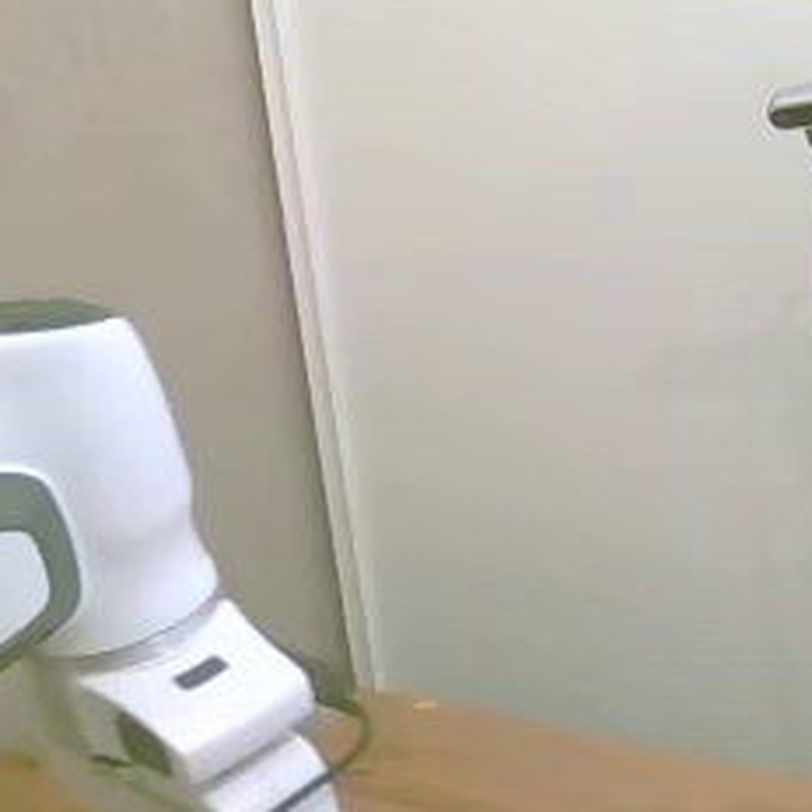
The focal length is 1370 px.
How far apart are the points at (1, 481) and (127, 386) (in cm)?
6.2
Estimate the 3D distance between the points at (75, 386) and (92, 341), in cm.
2.0
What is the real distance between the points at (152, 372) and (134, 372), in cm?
1.3
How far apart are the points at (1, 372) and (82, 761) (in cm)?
22.2
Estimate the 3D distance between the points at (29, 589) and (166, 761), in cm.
8.8
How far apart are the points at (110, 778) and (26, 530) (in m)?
0.178
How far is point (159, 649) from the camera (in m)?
0.545
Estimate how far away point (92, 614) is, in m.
0.532
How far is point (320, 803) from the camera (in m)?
0.544
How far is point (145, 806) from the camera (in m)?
0.605
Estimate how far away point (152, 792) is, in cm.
59.2
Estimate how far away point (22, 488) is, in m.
0.490
